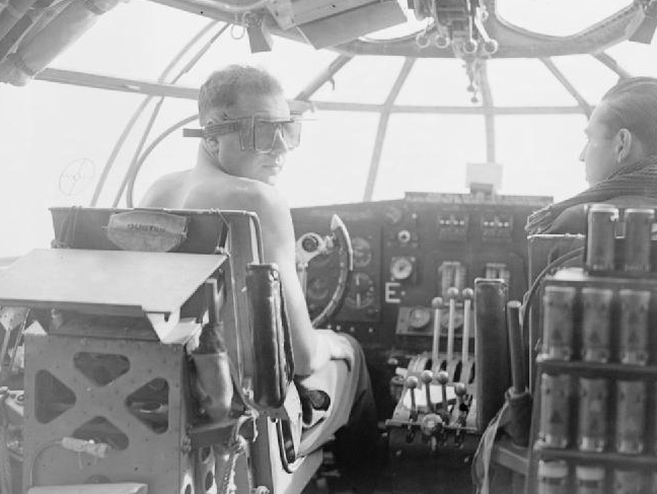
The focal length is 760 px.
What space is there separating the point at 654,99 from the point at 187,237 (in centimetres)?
111

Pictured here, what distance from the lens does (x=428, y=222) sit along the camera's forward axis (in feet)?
11.1

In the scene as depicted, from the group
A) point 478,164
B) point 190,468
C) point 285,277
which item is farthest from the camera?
point 478,164

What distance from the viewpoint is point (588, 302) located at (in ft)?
4.46

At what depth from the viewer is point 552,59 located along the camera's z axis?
5.34 m

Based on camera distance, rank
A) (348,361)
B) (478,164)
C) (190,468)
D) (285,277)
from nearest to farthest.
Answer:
(190,468) < (285,277) < (348,361) < (478,164)

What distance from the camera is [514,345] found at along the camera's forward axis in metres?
1.57

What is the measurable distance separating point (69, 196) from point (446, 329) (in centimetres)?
304

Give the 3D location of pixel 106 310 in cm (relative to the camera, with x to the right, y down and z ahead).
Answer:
(-43, 12, 147)

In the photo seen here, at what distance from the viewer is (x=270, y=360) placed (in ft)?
5.56

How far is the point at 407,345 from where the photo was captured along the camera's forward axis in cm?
336

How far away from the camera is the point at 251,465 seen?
1928mm

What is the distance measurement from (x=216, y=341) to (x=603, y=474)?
0.82 metres

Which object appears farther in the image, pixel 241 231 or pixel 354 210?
pixel 354 210

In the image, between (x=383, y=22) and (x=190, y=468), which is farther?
(x=383, y=22)

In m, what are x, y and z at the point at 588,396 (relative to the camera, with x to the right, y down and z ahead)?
(0.47, 0.27, 1.37)

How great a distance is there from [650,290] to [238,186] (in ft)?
3.32

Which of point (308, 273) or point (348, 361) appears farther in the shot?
point (308, 273)

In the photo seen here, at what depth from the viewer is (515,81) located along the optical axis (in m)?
5.72

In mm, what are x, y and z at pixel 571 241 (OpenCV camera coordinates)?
(512, -11, 1595)

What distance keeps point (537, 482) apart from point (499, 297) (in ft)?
1.23

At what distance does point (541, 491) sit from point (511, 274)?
1.97 meters

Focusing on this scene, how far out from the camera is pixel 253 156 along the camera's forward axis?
207cm
